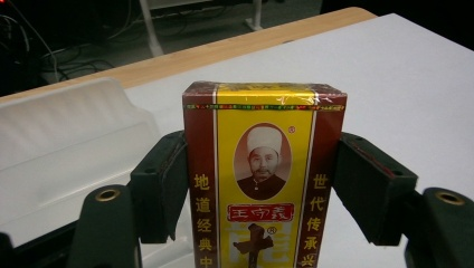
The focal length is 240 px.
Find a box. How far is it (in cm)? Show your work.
Position in the image: (262, 127)
Endpoints: (189, 174), (332, 174)
Size in the image = 332 - 189 = 143 px
Real size ≈ 5.4 cm
Distance from the camera = focal length · real size / size in the image = 240 · 5.4 / 143 = 9.1 cm
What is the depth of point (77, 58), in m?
1.418
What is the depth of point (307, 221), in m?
0.097
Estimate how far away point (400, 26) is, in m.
0.469
